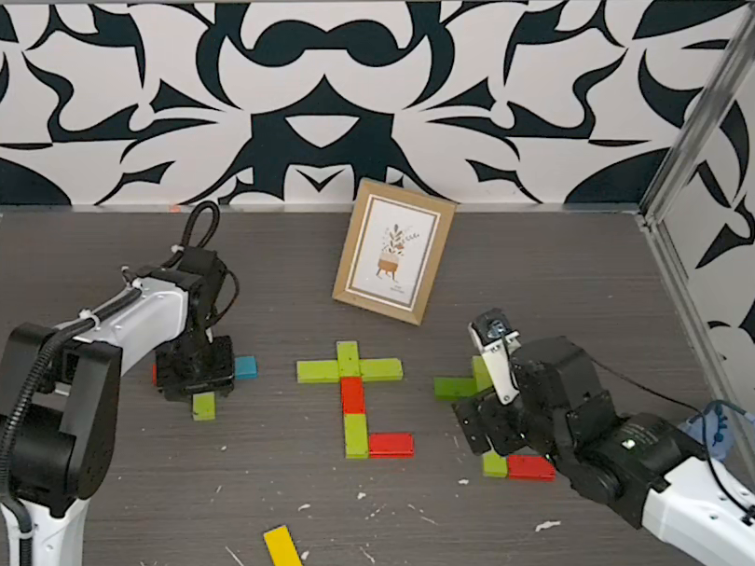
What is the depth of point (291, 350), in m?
1.052
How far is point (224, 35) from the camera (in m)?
1.028
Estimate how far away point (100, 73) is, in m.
1.061
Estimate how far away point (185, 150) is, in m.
1.176
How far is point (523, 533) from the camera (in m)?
0.881
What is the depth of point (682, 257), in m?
1.217
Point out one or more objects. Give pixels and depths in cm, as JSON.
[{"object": "yellow block", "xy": [282, 549], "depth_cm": 85.9}, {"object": "lime block", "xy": [316, 371], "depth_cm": 101.1}, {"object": "lime block stacked middle", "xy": [348, 355], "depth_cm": 102.7}, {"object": "red block", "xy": [352, 392], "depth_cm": 101.2}, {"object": "blue cloth", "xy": [711, 427], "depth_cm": 86.3}, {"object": "wooden picture frame", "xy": [396, 246], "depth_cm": 105.5}]
